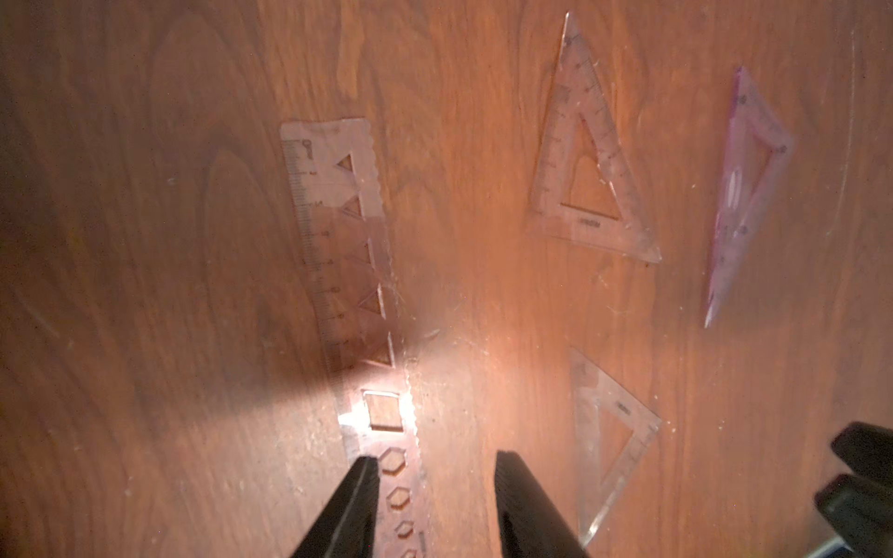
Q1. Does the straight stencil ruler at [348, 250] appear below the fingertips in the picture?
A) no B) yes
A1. A)

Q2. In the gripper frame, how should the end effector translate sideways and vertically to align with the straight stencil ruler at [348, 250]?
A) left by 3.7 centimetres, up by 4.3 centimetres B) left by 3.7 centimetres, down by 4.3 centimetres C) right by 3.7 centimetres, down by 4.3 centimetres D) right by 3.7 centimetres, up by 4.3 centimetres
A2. A)

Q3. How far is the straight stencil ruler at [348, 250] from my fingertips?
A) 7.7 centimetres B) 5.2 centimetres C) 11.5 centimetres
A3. A)

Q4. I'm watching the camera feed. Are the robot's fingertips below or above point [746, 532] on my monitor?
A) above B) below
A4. A)

